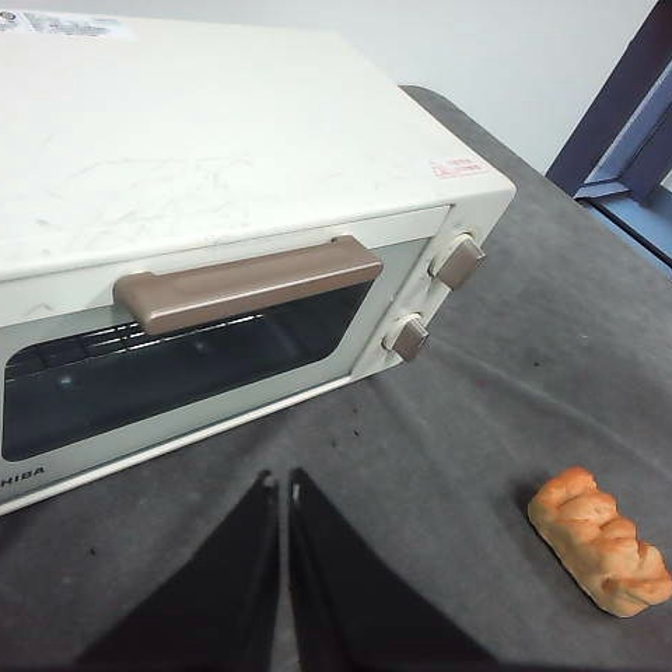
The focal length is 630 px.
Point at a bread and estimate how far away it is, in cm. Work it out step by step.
Location: (620, 570)
Edges: (570, 572), (629, 521)
Apparent size = √((629 - 570)² + (572 - 521)²) = 78 px
Real size ≈ 5.6 cm
Distance from the camera = focal length × real size / apparent size = 630 × 5.6 / 78 = 45.2 cm
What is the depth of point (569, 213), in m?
0.935
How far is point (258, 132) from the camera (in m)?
0.352
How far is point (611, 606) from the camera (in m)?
0.441
